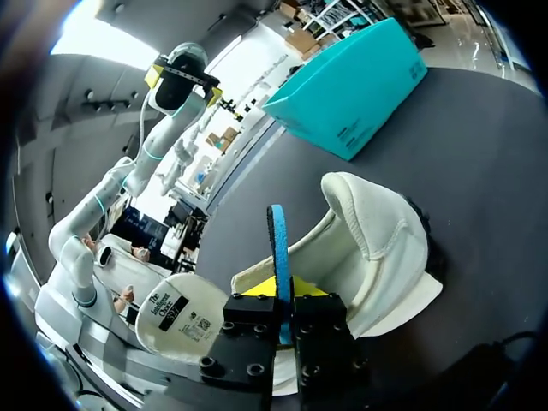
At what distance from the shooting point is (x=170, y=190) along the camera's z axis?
1.760 metres

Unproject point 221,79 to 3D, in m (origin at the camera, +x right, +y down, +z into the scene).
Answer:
(-1.586, -3.235, 3.341)

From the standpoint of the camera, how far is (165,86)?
0.669 feet

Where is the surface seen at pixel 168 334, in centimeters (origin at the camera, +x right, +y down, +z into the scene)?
(-8.7, 9.2, 8.8)

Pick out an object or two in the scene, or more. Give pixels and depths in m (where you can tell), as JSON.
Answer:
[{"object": "blue-edged insole", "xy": [275, 239]}, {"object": "white shoe", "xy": [372, 248], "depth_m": 0.080}]

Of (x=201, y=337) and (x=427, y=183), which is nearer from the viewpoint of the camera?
(x=201, y=337)

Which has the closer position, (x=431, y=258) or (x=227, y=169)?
(x=431, y=258)

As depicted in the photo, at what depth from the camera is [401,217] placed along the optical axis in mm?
87

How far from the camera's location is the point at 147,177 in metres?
0.522

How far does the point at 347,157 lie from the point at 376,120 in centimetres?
8.4

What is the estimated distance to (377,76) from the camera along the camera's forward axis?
0.198 meters

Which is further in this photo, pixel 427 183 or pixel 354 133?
pixel 354 133

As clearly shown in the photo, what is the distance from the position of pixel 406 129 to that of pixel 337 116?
107mm

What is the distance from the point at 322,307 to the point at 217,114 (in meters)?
4.546

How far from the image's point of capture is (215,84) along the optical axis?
0.779ft

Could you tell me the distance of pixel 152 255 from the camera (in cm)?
201.1

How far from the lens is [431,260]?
11.5 cm

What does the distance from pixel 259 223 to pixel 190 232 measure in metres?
1.774
